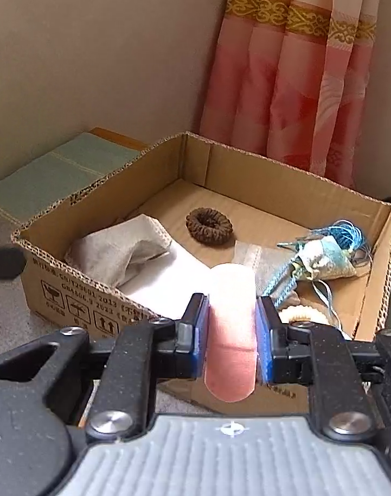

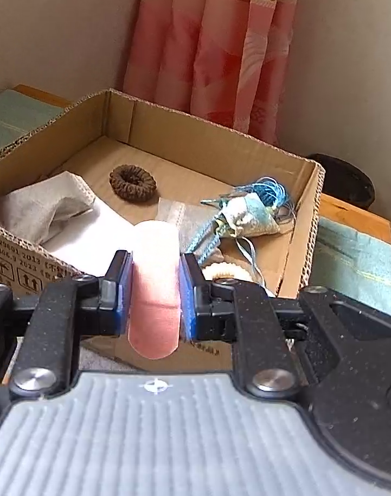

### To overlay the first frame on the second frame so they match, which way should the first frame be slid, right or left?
Left

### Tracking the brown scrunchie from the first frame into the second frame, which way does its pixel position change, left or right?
Left

